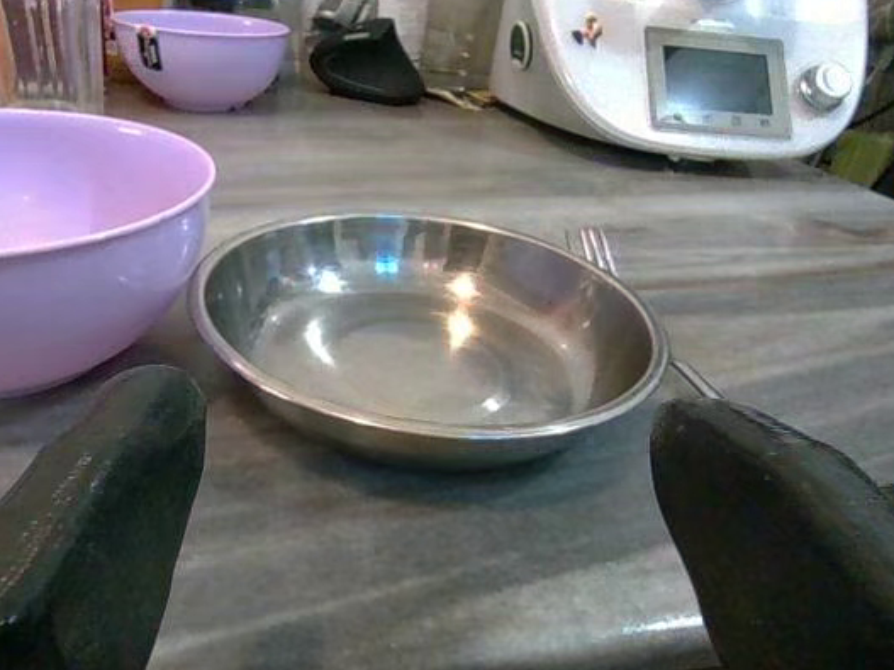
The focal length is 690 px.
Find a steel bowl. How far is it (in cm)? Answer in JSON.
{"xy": [428, 329], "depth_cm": 26.7}
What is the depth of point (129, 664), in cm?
7.5
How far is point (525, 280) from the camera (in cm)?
28.0
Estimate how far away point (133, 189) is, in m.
0.257
